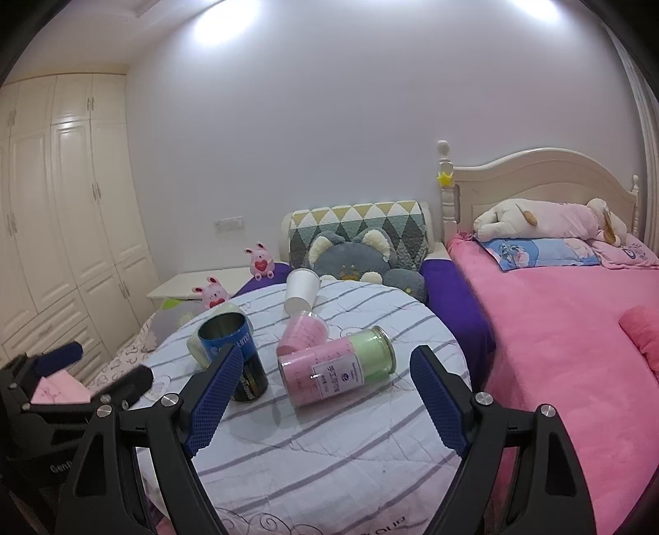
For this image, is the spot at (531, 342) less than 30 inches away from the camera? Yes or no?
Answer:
yes
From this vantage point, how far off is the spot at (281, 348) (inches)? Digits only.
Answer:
13.1
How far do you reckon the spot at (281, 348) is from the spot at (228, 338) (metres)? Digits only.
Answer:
0.091
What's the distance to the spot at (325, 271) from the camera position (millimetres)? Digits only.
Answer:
1045
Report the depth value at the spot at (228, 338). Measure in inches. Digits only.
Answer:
10.2
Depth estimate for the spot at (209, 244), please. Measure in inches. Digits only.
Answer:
62.3
